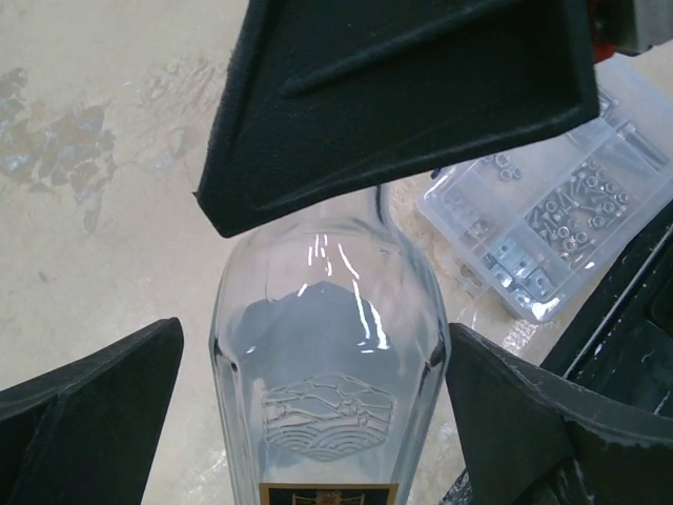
[INFO] farther from camera (the spot at x=37, y=484 vs the spot at x=329, y=482): spot at x=329, y=482
[INFO] farthest of the spot at x=17, y=278 and the spot at x=258, y=139: spot at x=17, y=278
[INFO] the spot at x=570, y=322 observed depth (inches): 14.7
[INFO] more distant of the spot at x=166, y=306 / the spot at x=302, y=460: spot at x=166, y=306
[INFO] the spot at x=302, y=460 to the spot at x=570, y=322 straight line (inches): 12.9
